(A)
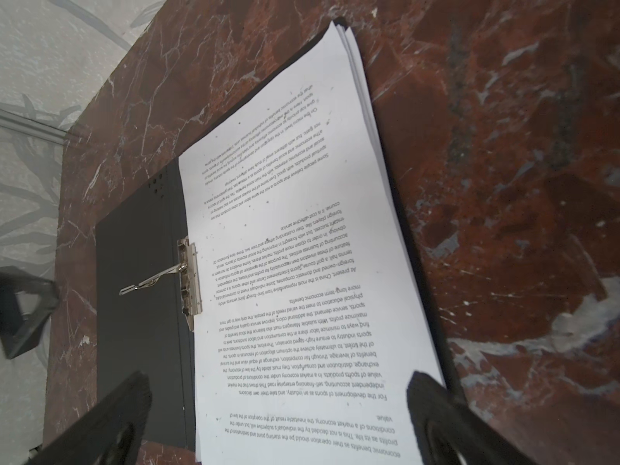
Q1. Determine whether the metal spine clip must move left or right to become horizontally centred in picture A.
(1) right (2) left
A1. 1

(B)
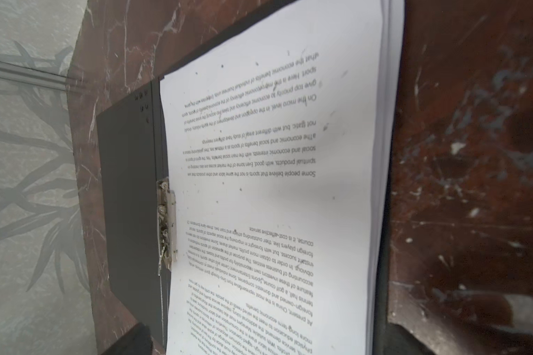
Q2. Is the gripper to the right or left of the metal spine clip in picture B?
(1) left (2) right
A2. 2

